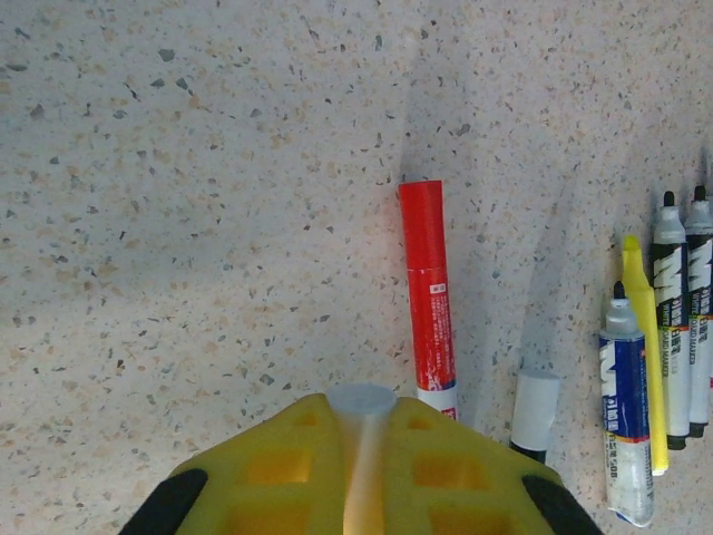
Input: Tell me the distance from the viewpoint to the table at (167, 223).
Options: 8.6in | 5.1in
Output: 5.1in
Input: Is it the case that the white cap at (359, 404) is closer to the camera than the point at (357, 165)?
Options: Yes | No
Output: Yes
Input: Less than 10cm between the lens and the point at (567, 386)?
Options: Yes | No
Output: No
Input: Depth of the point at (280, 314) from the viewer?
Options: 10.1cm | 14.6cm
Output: 14.6cm
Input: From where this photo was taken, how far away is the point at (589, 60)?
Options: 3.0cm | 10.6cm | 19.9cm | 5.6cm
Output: 19.9cm
